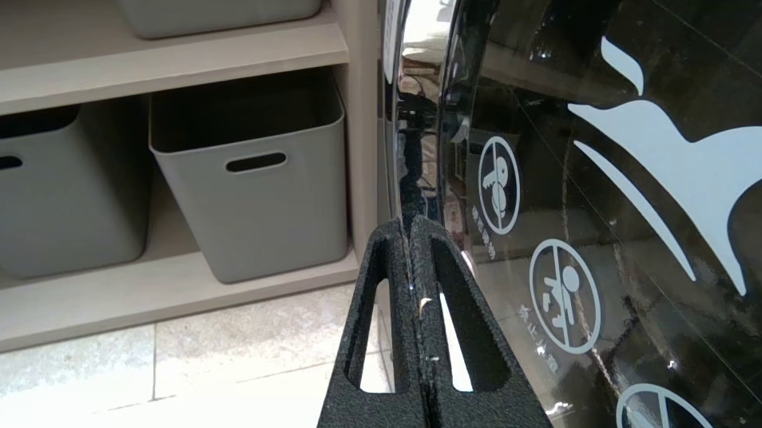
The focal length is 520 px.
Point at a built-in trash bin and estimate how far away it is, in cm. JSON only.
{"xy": [269, 232], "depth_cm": 80.2}
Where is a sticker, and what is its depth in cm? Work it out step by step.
Position in the image: (560, 272)
Edge pixels: (552, 239), (577, 354)
Size in pixels = sqrt((577 - 552)**2 + (354 - 239)**2) = 118 px
Physical size ~ 5.3 cm
Depth = focal length * physical size / size in pixels = 520 * 5.3 / 118 = 23.4 cm
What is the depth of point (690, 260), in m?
0.159
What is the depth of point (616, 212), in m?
0.186
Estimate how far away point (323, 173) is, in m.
0.735
